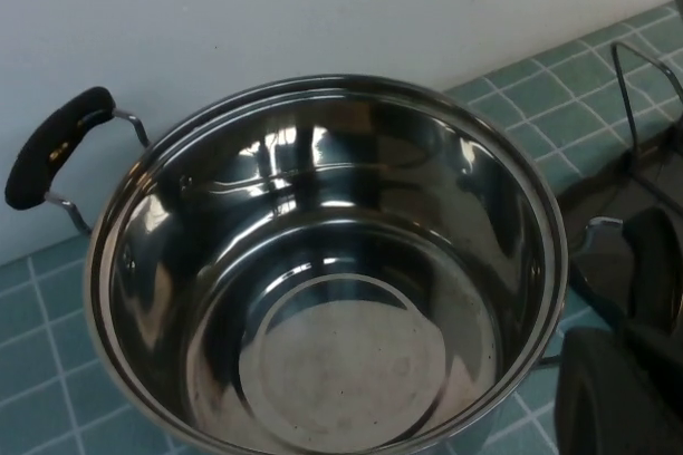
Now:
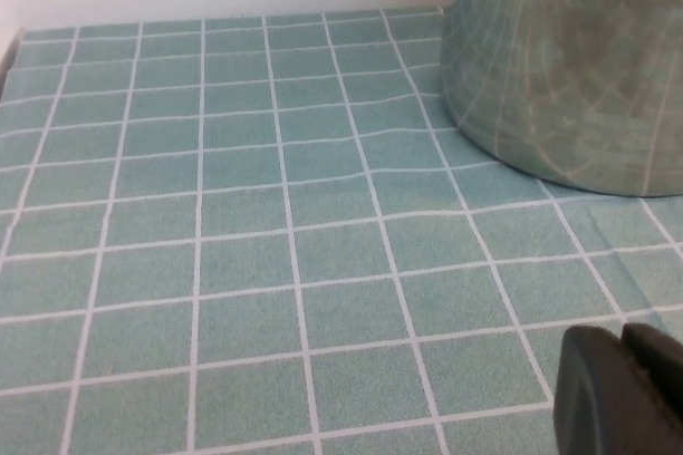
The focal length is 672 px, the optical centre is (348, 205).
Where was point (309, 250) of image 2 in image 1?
out of view
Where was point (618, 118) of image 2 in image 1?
out of view
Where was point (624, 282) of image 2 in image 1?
out of view
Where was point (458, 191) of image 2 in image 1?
out of view
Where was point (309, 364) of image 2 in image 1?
out of view
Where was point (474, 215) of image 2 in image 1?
out of view
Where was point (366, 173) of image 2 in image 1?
out of view
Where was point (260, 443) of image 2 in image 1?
out of view
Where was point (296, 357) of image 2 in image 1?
out of view
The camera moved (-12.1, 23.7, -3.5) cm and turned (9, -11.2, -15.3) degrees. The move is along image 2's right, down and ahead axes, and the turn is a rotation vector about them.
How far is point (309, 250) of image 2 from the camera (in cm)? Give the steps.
Same point in image 1: out of view, so can't triangulate
Estimated depth ≈ 35.6 cm
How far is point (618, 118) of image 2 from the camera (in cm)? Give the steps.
Same point in image 1: out of view, so can't triangulate
Estimated depth ≈ 34.8 cm
